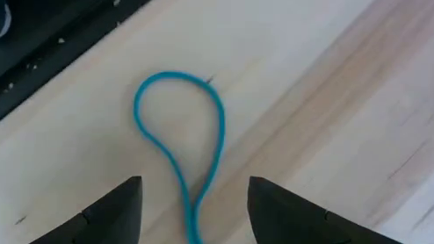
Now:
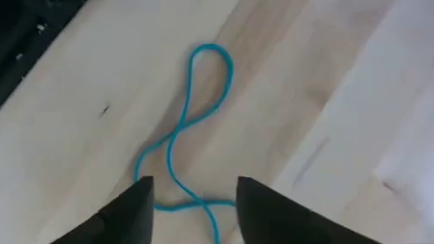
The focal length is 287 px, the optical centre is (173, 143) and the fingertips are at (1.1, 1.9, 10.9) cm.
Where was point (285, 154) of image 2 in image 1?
[412, 184]
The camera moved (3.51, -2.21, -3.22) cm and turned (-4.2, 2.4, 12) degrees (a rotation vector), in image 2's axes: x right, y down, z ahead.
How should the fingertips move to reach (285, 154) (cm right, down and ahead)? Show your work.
Same point in image 1: (412, 184)
Lens distortion: small
With the camera's turn undone = (412, 184) rotated by (4.2, -2.4, -12) degrees = (393, 114)
Disparity in x = 393 − 285 = 108 px
Pixels from centre = 393 − 173 = 220 px
Depth = (focal length × move right − pixels from centre × move ahead) ÷ disparity = (287 × 3.51 − 220 × (-3.22)) ÷ 108 = (1007.37 − (-708.4)) ÷ 108 = 1715.77 ÷ 108 = 15.9 cm
Right of the camera = (x − centre x) × depth ÷ focal length = (285 − 173) × 15.9 ÷ 287 = 6.2 cm
Down from the camera = (y − centre y) × depth ÷ focal length = (154 − 143) × 15.9 ÷ 287 = 0.6 cm
Offset = (right, down, depth) − fingertips = (6.2, 0.6, 15.9) − (1.1, 1.9, 10.9) = (5.1, -1.3, 5.0) cm
Is that point where the fingertips would close? no
